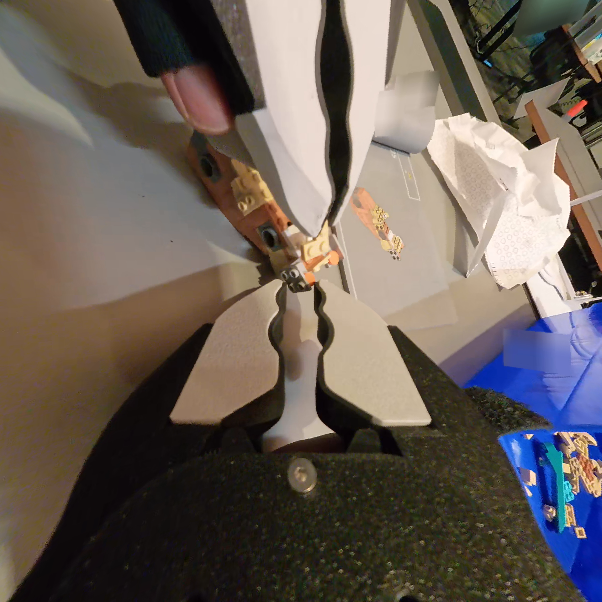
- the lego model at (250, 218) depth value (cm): 14.1
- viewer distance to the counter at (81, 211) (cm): 12.2
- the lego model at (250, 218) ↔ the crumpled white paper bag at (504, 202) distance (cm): 26.4
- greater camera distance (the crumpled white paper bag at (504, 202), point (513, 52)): point (513, 52)
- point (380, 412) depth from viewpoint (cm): 6.5
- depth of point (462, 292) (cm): 26.4
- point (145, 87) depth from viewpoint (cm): 15.4
